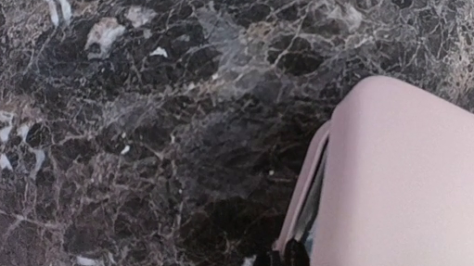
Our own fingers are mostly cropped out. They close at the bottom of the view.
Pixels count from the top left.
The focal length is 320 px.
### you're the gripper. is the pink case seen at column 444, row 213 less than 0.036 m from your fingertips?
No

